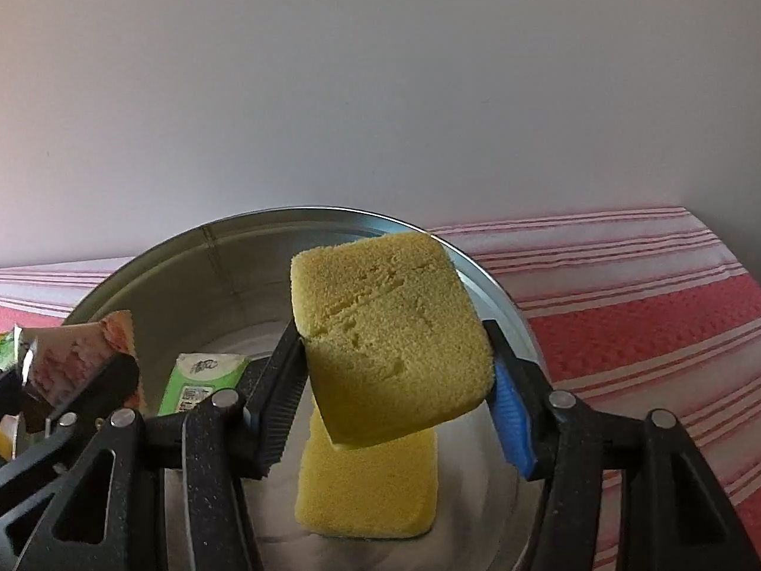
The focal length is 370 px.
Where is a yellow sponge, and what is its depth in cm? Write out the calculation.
Position in the image: (397, 348)
Edge pixels: (307, 356), (475, 313)
Size in the image = √((475 - 307)² + (356 - 313)²) = 173 px
Physical size ≈ 5.1 cm
Depth = focal length · physical size / size in the image = 370 · 5.1 / 173 = 10.9 cm
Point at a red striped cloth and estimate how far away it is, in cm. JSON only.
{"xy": [641, 313], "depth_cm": 21.6}
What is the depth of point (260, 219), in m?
0.256
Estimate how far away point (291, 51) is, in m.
0.252
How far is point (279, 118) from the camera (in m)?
0.285
